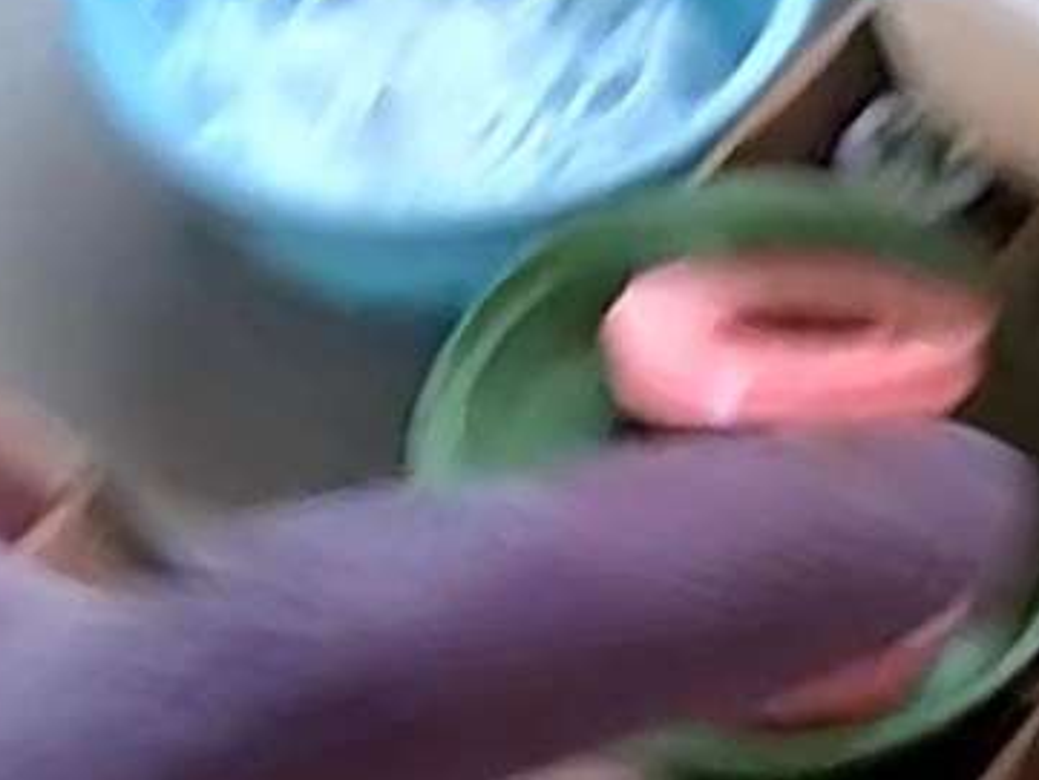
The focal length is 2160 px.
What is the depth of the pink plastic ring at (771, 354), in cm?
76.3
